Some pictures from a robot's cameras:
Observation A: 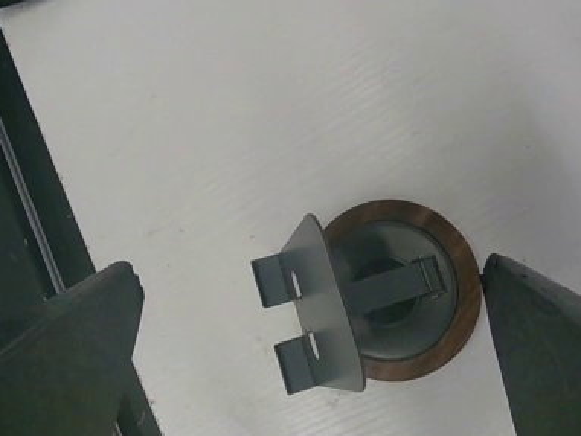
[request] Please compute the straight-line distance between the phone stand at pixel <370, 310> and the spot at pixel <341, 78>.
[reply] I get 132 mm.
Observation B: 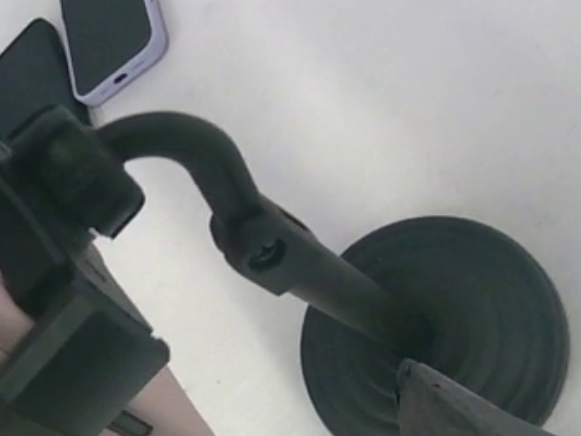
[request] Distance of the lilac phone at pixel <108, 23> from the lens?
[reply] The depth is 461 mm.
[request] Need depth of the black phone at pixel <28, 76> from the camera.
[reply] Roughly 493 mm.
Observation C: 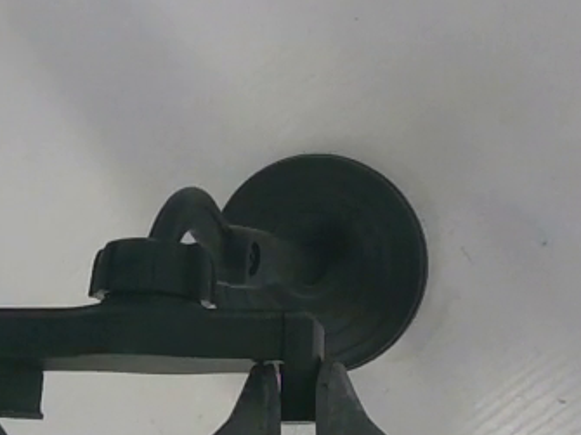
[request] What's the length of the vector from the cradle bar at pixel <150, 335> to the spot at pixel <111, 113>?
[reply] Close to 269 mm.
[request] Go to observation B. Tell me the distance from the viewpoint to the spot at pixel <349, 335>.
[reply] I'd estimate 298 mm.
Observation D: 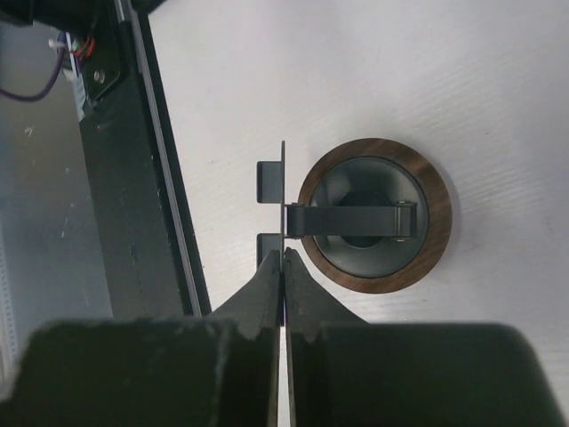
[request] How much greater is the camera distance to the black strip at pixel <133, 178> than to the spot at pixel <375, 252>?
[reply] 182 mm farther.
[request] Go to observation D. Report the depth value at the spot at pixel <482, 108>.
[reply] 197 mm or so.
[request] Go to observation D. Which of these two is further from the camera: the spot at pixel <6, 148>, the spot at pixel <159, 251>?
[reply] The spot at pixel <6, 148> is deeper.
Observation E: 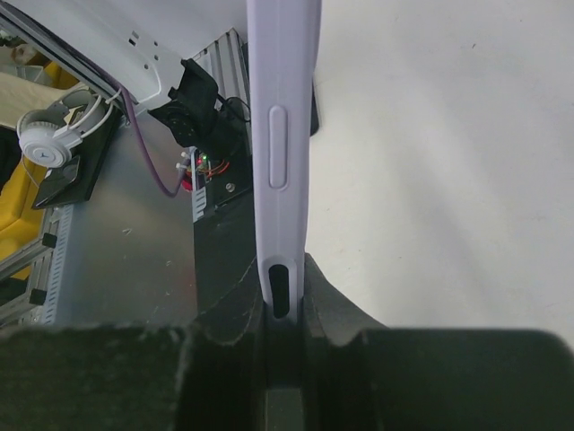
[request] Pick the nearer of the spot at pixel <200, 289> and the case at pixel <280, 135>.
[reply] Should be the case at pixel <280, 135>.
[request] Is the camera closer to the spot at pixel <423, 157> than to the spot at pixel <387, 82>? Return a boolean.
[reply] True
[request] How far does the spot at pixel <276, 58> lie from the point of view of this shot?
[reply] About 64 mm from the camera.
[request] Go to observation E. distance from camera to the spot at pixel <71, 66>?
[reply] 686 mm.
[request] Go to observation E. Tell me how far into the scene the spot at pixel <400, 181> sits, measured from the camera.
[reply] The spot at pixel <400, 181> sits about 392 mm away.
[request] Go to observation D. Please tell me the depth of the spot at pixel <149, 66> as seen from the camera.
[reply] About 372 mm.
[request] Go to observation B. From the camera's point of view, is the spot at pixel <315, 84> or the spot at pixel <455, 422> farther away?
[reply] My answer is the spot at pixel <315, 84>.
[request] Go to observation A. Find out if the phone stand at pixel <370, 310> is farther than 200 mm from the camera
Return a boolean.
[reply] True
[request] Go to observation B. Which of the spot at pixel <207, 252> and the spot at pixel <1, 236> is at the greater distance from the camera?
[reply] The spot at pixel <207, 252> is farther.
